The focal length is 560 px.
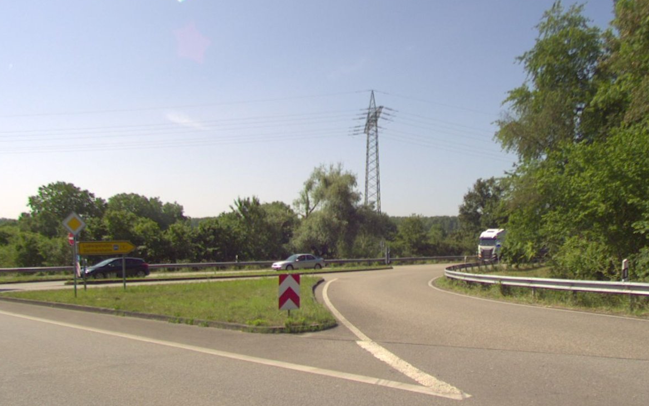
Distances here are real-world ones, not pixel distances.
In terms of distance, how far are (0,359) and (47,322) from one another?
6012 mm

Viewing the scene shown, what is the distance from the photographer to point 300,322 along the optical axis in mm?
11216

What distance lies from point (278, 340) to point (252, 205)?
52017 millimetres

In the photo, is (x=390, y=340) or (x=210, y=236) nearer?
(x=390, y=340)

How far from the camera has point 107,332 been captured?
470 inches

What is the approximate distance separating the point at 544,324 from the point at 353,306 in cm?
643

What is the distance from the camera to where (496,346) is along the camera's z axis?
29.1ft

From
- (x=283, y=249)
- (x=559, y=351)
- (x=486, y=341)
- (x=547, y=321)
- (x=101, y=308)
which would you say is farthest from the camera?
(x=283, y=249)

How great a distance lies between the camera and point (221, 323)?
12103 mm

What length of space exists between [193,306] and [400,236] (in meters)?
59.9

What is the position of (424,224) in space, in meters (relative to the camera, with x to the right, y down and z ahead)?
(13.86, 2.90, 75.79)

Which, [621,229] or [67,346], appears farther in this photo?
[621,229]

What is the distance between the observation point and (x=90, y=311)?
16.1 m

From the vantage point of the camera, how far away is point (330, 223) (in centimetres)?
6150

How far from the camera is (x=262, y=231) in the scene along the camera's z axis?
204ft

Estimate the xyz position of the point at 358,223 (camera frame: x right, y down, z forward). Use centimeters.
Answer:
(410, 236, 6603)

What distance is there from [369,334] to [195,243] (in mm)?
49233

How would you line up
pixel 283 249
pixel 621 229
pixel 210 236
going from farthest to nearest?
pixel 283 249 > pixel 210 236 > pixel 621 229

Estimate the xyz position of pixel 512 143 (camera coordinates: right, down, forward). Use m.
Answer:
(13.39, -4.12, 39.29)

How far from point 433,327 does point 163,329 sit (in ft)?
19.2

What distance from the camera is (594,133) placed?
35.5m

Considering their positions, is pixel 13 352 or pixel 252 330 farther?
pixel 252 330

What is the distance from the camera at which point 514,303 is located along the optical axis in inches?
677
